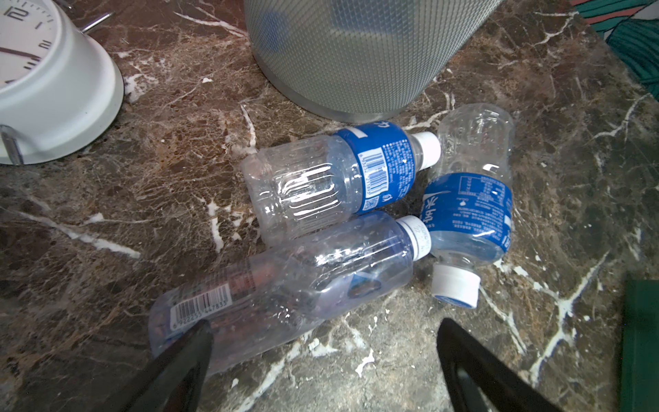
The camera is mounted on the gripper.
Question: What direction should the gripper shift laterally to get farther from the barcode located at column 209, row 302?
Answer: right

Question: To get to the white clock, must the barcode move right or left in the picture?
Answer: left

Question: On the image's horizontal axis, does the blue label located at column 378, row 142 fall left or right of the white clock?
Answer: right

